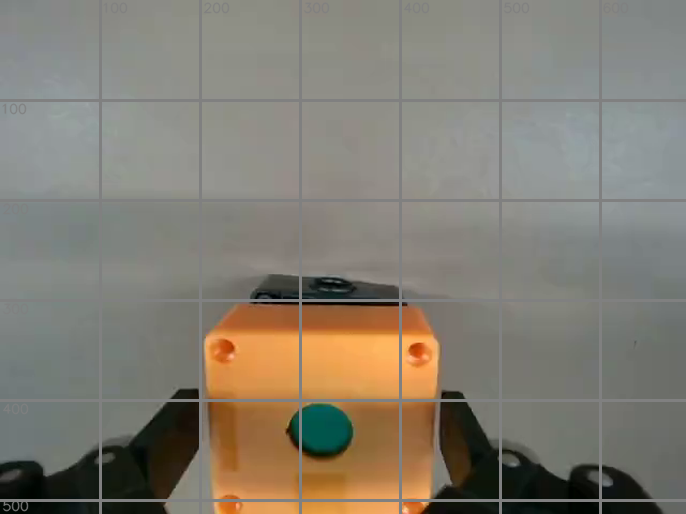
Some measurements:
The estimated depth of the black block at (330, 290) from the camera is 190 mm.
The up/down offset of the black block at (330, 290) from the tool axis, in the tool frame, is 33 mm up.
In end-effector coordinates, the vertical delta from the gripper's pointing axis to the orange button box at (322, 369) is 18 mm up.
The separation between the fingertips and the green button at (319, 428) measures 19 mm.
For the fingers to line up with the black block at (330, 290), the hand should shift 1 mm to the right.
